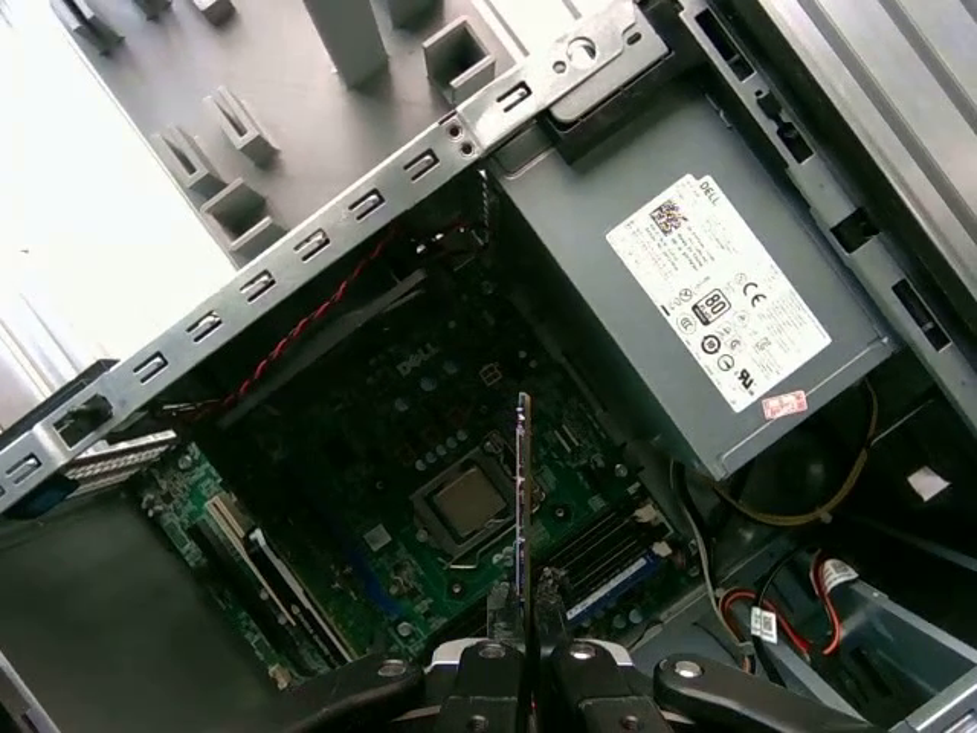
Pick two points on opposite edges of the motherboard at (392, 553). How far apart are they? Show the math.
Actual span ≈ 24.7 cm
Endpoints: (255, 653), (596, 406)
Span in pixels = sqrt((596 - 255)^2 + (653 - 406)^2) = 421 px
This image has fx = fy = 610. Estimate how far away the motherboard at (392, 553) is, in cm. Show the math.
Distance from the camera = focal length * actual span / span in pixels = 610 * 24.7 / 421 = 35.8 cm
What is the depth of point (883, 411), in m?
0.27
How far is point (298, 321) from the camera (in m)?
0.21
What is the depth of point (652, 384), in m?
0.21
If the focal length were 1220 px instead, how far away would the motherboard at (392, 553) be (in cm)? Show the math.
Distance from the camera = focal length * actual span / span in pixels = 1220 * 24.7 / 421 = 71.6 cm
